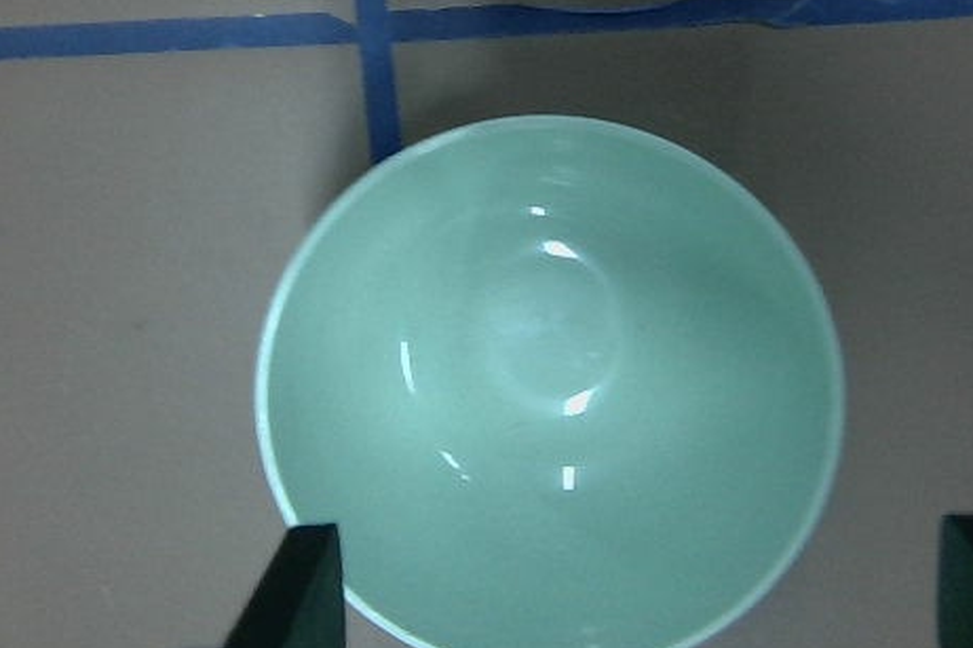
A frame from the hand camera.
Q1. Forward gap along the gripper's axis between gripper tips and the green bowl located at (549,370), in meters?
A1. about 0.145 m

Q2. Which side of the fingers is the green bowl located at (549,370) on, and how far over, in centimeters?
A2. left by 1.6 cm

